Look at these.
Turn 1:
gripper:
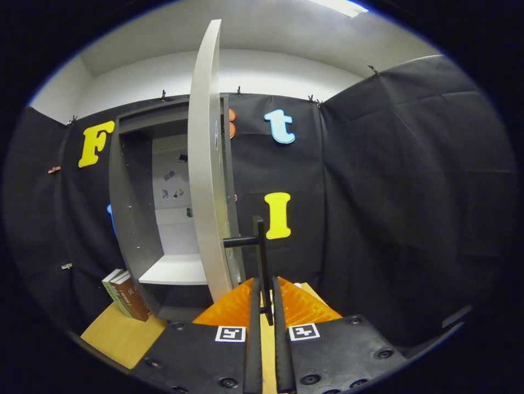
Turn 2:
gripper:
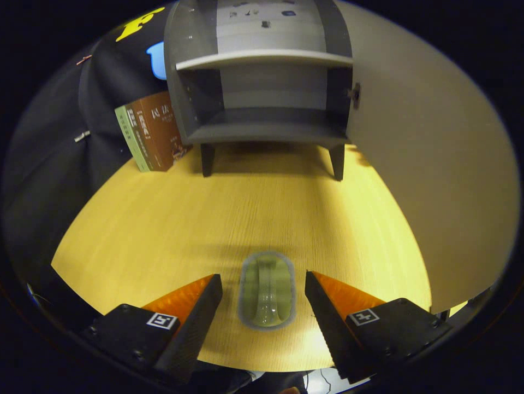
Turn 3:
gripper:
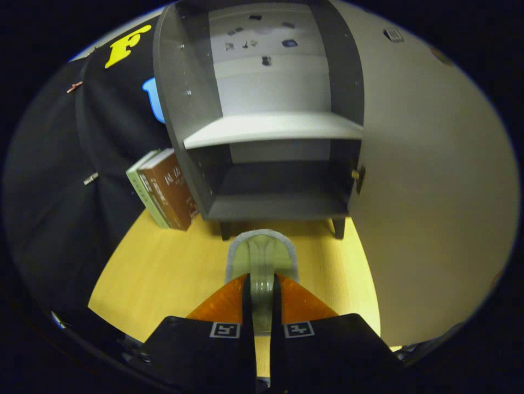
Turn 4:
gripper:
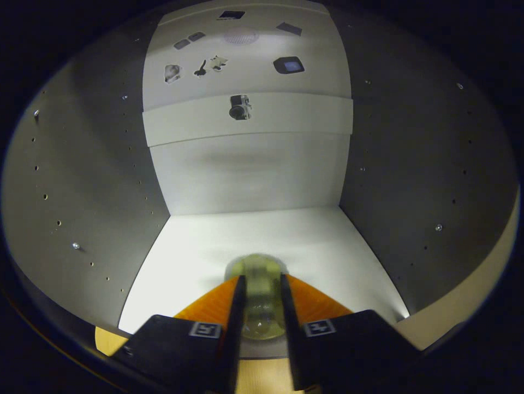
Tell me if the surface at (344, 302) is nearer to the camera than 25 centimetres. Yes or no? Yes.
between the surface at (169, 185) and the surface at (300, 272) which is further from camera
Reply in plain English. Of the surface at (169, 185) and the surface at (300, 272), the camera is farther from the surface at (169, 185).
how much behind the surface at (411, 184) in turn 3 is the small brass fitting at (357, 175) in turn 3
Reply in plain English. The depth of the small brass fitting at (357, 175) in turn 3 exceeds that of the surface at (411, 184) in turn 3 by 16.5 centimetres.
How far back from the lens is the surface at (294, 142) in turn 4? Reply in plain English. From the look of it, the surface at (294, 142) in turn 4 is 26.4 centimetres from the camera.
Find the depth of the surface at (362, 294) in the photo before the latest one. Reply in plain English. Seen from the camera, the surface at (362, 294) in the photo before the latest one lies at a depth of 32.2 centimetres.
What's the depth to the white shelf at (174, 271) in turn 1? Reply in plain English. The camera is separated from the white shelf at (174, 271) in turn 1 by 51.5 centimetres.
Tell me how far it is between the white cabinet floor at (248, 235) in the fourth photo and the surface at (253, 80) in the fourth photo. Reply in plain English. The segment joining the white cabinet floor at (248, 235) in the fourth photo and the surface at (253, 80) in the fourth photo has a length of 27.1 centimetres.
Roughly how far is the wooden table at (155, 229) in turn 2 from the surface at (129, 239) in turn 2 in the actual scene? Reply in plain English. The direct distance between the wooden table at (155, 229) in turn 2 and the surface at (129, 239) in turn 2 works out to 7.4 centimetres.
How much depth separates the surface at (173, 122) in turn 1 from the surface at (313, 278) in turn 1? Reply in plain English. The extra depth of the surface at (313, 278) in turn 1 over the surface at (173, 122) in turn 1 is 66.8 centimetres.
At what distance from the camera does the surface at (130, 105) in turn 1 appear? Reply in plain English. From the lens, the surface at (130, 105) in turn 1 is about 74.6 centimetres away.
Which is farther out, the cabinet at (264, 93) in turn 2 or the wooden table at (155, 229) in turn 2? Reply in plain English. Measured from the camera, the farther of the cabinet at (264, 93) in turn 2 and the wooden table at (155, 229) in turn 2 is the cabinet.
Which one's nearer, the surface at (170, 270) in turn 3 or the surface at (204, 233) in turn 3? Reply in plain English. Measured from the camera, the closer of the surface at (170, 270) in turn 3 and the surface at (204, 233) in turn 3 is the surface at (170, 270) in turn 3.
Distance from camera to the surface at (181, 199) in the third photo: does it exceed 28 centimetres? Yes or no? Yes.
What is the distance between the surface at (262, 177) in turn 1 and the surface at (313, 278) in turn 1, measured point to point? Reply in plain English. A straight line from the surface at (262, 177) in turn 1 to the surface at (313, 278) in turn 1 would be 88.6 centimetres long.
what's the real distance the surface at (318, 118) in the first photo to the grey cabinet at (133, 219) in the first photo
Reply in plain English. distance from the surface at (318, 118) in the first photo to the grey cabinet at (133, 219) in the first photo is roughly 126.5 centimetres
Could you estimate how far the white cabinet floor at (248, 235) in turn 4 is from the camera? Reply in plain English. The range from the camera to the white cabinet floor at (248, 235) in turn 4 is 26.9 centimetres.
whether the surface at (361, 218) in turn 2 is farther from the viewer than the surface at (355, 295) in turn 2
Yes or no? Yes.
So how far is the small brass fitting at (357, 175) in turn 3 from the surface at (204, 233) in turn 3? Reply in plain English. The estimated distance from the surface at (204, 233) in turn 3 to the small brass fitting at (357, 175) in turn 3 is 49.2 centimetres.
